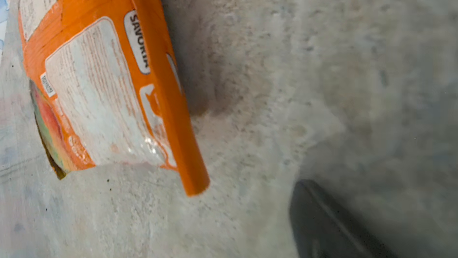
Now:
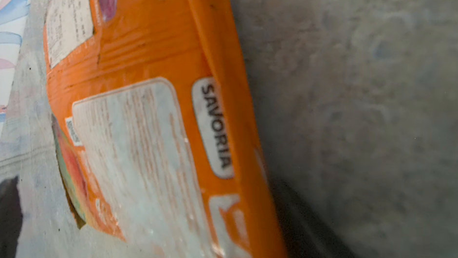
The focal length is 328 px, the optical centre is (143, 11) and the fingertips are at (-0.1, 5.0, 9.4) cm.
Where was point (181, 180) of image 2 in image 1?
[121, 83]
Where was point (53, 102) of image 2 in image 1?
[31, 68]
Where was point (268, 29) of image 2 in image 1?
out of view
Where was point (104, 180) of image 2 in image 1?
[73, 114]
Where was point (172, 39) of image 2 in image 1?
out of view
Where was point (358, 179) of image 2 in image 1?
[227, 66]
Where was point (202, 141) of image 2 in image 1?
[133, 53]
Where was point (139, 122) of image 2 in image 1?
[92, 52]
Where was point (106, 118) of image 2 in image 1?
[70, 59]
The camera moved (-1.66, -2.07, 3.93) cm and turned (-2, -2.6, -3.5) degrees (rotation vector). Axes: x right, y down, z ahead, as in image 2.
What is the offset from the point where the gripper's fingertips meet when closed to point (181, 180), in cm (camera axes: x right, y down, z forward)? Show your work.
Match in image 1: (121, 83)
Lens distortion: small
Without the rotation = (121, 83) rotated by (2, 2.6, 3.5) degrees = (132, 70)
Disparity in y = 70 - 180 = -110 px
Pixels from centre = 70 - 11 = 59 px
Depth = (focal length × move down - pixels from centre × move ahead) / disparity = (328 × (-2.07) - 59 × 3.93) / (-110) = (-678.96 - 231.87) / (-110) = -910.83 / (-110) = 8.3 cm
Right of the camera ≈ 1.0 cm
Down from the camera ≈ 4.0 cm
From the fingertips = (right, down, depth) - fingertips = (1.0, 4.0, 8.3) - (-0.1, 5.0, 9.4) = (1.1, -1.0, -1.1) cm
Between the fingers? maybe
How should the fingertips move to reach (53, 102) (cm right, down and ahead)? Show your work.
Match in image 1: (31, 68)
Lens distortion: small
Without the rotation = (31, 68) rotated by (2, 2.6, 3.5) degrees = (45, 49)
Disparity in y = 49 - 102 = -53 px
Pixels from centre = 49 - 11 = 38 px
Depth = (focal length × move down - pixels from centre × move ahead) / disparity = (328 × (-2.07) - 38 × 3.93) / (-53) = (-678.96 - 149.34) / (-53) = -828.3 / (-53) = 15.6 cm
Right of the camera ≈ -4.2 cm
Down from the camera ≈ 4.0 cm
From the fingertips = (right, down, depth) - fingertips = (-4.2, 4.0, 15.6) - (-0.1, 5.0, 9.4) = (-4.1, -1.0, 6.2) cm
Between the fingers? no
